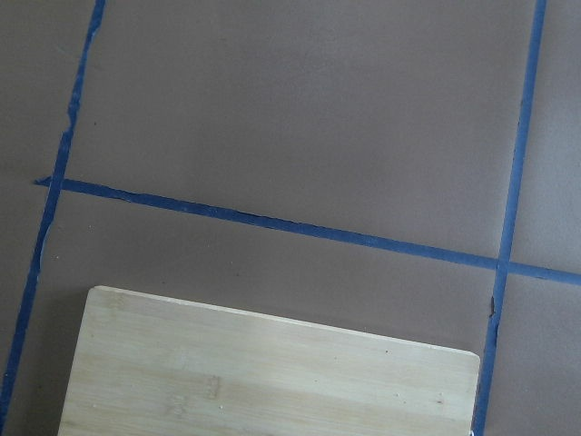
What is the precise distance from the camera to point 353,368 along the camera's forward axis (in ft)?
1.166

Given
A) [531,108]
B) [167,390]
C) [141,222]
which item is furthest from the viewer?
[531,108]

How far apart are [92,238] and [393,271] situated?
0.879 ft

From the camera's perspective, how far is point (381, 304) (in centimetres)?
37.5

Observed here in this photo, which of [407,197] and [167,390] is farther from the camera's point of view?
[407,197]

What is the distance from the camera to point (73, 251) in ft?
1.198

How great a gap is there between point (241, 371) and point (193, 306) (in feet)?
0.222

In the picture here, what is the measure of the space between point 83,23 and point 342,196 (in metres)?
0.283

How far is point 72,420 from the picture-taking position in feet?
1.112

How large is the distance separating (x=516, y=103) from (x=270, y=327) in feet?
1.008

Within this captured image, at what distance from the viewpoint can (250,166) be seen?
37.9 centimetres

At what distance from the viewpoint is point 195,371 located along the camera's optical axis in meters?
0.348

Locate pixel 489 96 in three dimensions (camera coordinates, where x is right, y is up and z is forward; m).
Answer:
(0.186, 0.113, 0.395)

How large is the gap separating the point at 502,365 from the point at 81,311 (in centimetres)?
37.4

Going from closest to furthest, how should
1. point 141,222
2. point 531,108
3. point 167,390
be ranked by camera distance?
point 167,390
point 141,222
point 531,108

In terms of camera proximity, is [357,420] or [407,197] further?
[407,197]

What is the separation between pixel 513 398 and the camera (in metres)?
0.374

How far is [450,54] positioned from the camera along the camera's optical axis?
396 mm

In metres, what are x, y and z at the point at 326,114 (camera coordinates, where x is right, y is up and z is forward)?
(0.032, 0.094, 0.386)

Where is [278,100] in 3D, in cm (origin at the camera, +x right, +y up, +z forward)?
(-1.2, 10.7, 38.5)

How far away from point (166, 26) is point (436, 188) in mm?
288

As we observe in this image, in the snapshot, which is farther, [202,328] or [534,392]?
[534,392]

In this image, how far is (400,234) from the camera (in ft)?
1.249
